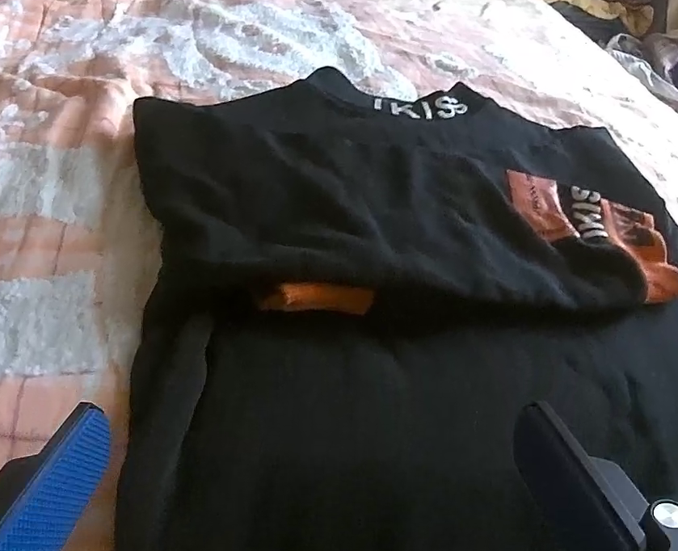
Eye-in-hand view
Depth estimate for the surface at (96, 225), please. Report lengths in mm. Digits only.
244

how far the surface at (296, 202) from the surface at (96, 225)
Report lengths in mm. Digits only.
109

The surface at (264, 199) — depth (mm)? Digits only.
251

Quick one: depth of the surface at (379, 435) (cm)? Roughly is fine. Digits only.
18

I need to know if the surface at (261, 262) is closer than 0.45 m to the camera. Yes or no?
yes

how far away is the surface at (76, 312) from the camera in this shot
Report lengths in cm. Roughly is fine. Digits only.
21

